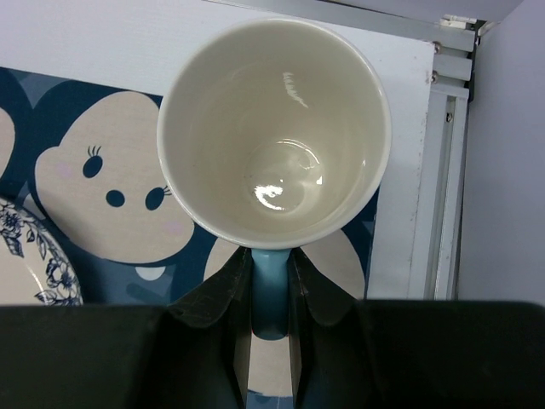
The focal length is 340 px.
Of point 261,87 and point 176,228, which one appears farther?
point 176,228

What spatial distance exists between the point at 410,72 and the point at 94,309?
30.9 cm

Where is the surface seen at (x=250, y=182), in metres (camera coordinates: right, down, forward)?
(-0.009, -0.010, 0.162)

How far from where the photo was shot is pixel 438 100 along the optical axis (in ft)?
0.953

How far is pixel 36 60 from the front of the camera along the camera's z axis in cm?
27.3

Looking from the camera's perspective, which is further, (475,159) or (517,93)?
(475,159)

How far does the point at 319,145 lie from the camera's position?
155mm

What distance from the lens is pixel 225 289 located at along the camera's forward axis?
91mm

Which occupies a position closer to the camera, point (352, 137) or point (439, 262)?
point (352, 137)

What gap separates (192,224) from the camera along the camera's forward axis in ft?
0.845

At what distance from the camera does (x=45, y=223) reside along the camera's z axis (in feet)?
0.832

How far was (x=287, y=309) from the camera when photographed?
123 millimetres

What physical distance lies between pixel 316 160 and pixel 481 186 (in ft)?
0.646

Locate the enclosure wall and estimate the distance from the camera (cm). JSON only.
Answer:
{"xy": [507, 170], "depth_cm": 25.4}

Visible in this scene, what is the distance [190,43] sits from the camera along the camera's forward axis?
0.279 metres

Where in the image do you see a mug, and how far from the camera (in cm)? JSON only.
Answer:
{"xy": [272, 127], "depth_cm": 15.7}

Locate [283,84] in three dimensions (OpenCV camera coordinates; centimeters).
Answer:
(0.6, -4.9, 13.9)

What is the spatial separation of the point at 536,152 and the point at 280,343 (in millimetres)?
225

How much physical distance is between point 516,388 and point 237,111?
0.133 meters
